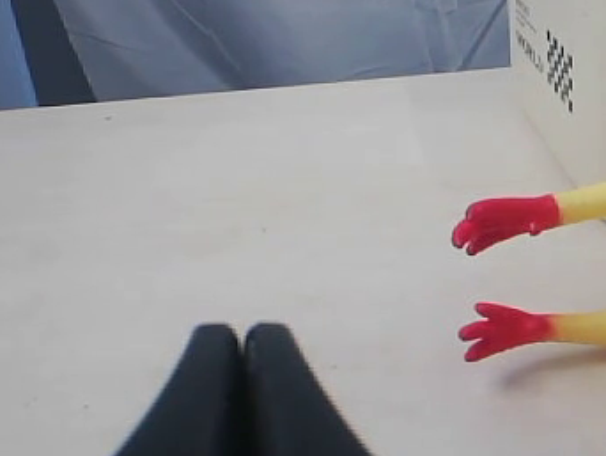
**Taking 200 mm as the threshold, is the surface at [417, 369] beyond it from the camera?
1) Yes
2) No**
1

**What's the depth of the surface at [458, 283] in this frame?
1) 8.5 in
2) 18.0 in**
2

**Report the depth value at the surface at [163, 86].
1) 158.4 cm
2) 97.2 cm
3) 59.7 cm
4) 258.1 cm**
2

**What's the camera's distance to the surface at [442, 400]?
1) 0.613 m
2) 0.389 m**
2

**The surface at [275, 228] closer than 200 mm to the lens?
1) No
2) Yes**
1

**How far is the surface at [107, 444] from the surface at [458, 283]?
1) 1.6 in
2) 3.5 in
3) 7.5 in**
3

